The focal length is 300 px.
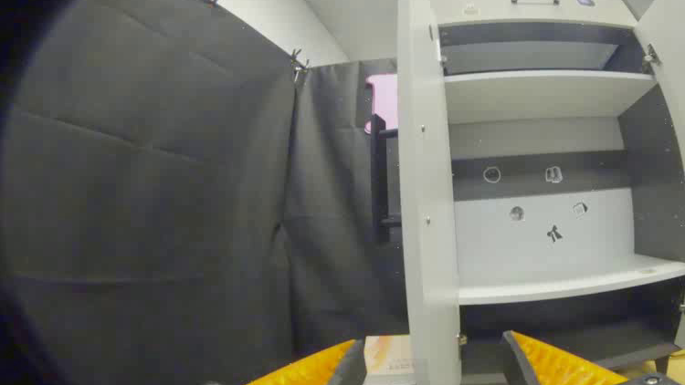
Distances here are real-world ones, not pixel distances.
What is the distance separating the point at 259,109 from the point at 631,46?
4.281 ft

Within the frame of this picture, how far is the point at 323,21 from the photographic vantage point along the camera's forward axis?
8.130 feet

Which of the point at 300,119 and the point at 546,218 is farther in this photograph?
the point at 300,119

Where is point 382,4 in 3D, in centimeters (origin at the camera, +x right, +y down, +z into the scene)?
(21.7, -195.2, 214.4)

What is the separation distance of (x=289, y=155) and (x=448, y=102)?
0.781m

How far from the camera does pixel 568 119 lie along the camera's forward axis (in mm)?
612

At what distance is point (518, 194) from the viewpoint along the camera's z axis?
2.171 ft

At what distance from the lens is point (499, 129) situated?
70.7cm

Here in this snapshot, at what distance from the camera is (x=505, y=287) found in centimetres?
44.5

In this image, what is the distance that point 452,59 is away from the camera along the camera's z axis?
2.189 feet

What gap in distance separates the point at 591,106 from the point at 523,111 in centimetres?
19.1

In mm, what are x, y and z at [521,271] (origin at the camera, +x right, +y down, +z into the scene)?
(436, 232, 607)

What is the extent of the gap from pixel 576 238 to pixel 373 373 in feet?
2.092

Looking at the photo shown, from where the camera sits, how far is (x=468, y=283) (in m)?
0.527

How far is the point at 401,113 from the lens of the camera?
0.829ft

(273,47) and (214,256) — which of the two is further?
(273,47)

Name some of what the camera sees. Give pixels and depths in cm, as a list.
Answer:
- shoe cabinet (542, 163): 63.9 cm

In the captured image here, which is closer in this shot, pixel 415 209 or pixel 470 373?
pixel 415 209
